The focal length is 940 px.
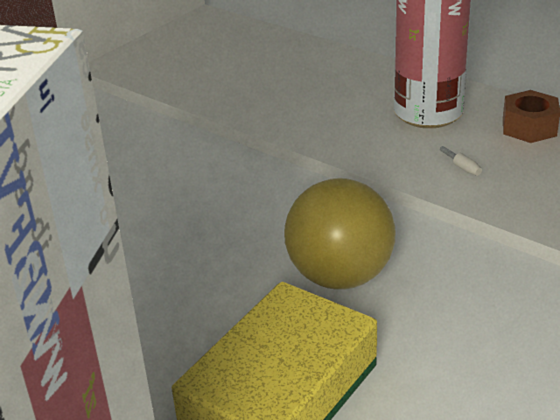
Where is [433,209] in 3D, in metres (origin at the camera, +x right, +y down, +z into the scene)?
(0.103, 0.000, 0.626)

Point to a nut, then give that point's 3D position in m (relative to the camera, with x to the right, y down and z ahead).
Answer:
(531, 115), at (0.180, -0.067, 0.671)

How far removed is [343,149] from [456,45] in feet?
0.358

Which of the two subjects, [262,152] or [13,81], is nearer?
[13,81]

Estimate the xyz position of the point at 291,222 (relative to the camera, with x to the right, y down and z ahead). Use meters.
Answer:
(0.007, 0.007, 0.549)

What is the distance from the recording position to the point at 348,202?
536 millimetres

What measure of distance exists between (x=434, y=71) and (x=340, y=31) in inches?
8.83

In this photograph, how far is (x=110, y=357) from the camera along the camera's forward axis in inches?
10.28

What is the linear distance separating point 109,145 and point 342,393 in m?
0.326

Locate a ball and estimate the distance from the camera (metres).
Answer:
(339,234), 0.530 metres

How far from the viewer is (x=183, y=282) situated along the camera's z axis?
586mm

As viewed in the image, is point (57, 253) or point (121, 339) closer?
point (57, 253)

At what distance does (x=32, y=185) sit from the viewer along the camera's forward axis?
207 mm

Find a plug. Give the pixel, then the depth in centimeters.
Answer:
(463, 162), 64.9 centimeters

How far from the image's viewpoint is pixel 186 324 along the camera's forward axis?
55.4 centimetres

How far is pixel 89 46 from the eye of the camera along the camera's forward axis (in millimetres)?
823

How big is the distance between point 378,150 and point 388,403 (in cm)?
23.9

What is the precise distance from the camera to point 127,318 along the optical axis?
271 millimetres

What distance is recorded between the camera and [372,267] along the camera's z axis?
0.542 meters

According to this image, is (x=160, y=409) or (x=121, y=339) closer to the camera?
(x=121, y=339)
